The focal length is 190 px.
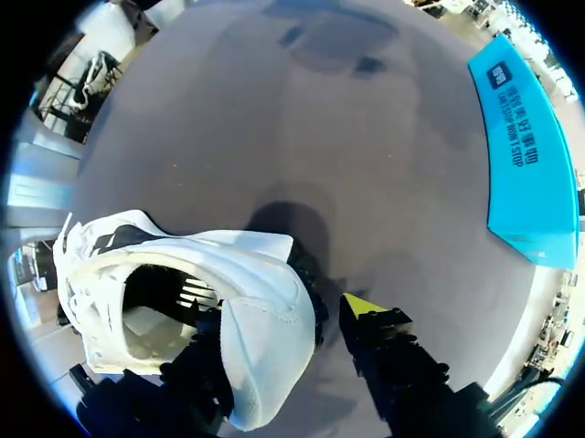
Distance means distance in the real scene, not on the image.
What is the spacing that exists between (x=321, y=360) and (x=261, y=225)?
0.14m

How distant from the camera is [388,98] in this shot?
16.1cm

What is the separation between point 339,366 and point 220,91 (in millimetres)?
309

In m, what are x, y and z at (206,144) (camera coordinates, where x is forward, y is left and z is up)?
(0.151, 0.092, 0.074)

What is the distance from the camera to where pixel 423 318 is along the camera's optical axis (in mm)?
160

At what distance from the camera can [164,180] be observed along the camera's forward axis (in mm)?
148

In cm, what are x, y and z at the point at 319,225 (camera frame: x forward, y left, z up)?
(15.5, -1.1, -0.1)

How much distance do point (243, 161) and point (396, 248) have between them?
0.15m

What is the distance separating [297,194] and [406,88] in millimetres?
186

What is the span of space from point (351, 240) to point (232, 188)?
0.356 feet

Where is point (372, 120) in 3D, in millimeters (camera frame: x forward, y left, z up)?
(159, -65, 100)

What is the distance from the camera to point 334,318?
0.509 ft

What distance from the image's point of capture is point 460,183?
164 mm

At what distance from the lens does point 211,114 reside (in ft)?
0.49

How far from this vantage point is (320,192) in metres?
0.16

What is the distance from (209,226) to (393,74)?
264 millimetres

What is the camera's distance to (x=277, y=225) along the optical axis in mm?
154

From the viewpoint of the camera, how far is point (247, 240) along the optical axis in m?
0.13
